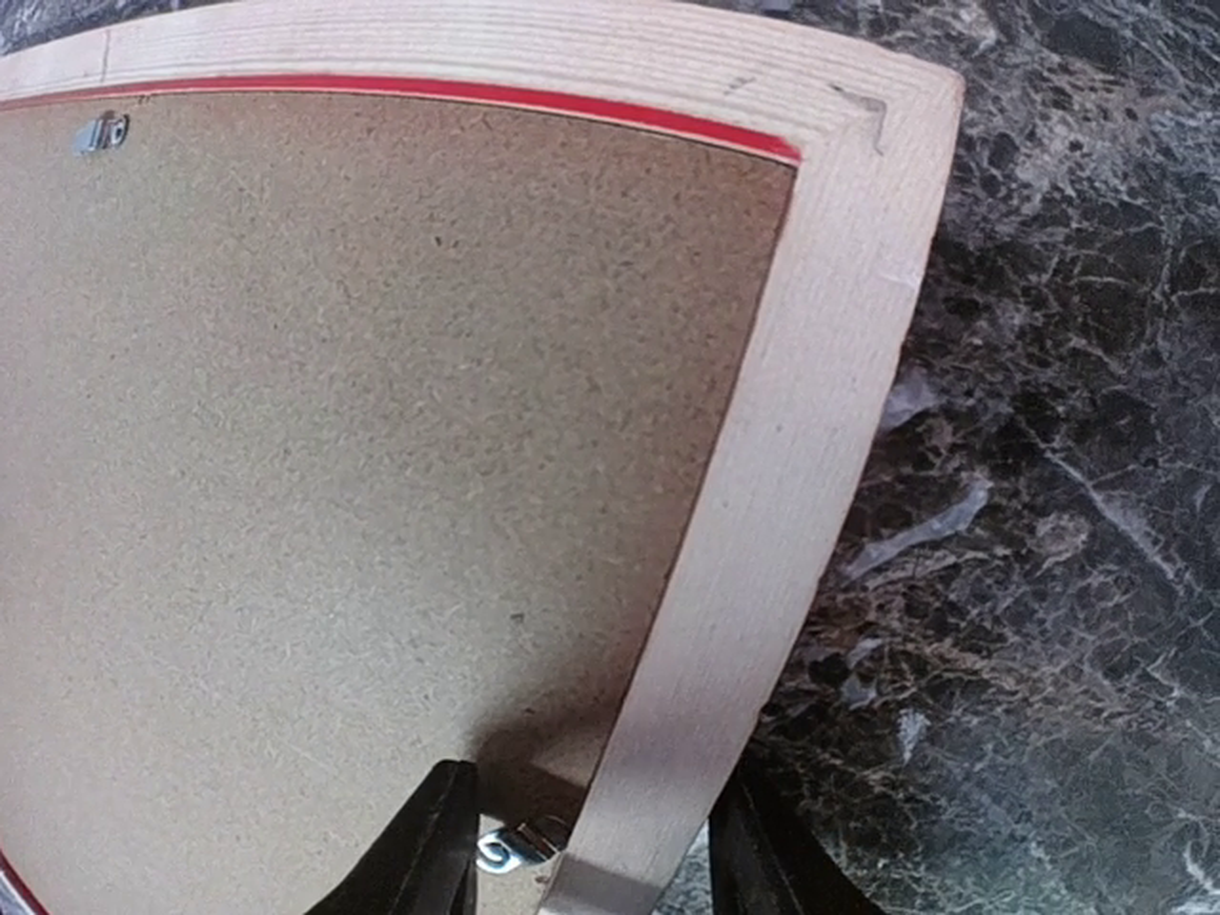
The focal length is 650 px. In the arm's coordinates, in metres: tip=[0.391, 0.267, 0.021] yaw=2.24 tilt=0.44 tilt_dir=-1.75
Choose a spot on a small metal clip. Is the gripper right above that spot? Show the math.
Small metal clip: at (527, 847)
Spot straight below the gripper: (595, 790)
Error right in the picture ≈ -0.011 m
Error up in the picture ≈ -0.012 m
Picture right, in the arm's axes = (cos(yaw), sin(yaw)) = (cos(2.24), sin(2.24)) = (-0.620, 0.784)
Picture up, in the arm's axes = (-sin(yaw), cos(yaw)) = (-0.784, -0.620)
Move = error right × picture right + error up × picture up = -0.011 × (-0.620, 0.784) + (-0.012) × (-0.784, -0.620) = (0.016, -0.001) m
Goal = tip + move = (0.391, 0.267) + (0.016, -0.001) = (0.407, 0.266) m
Distance to move = √(0.016² + (-0.001)²) = 0.016 m
Lined up (within 0.02 m)? 0.016 < 0.02, so yes
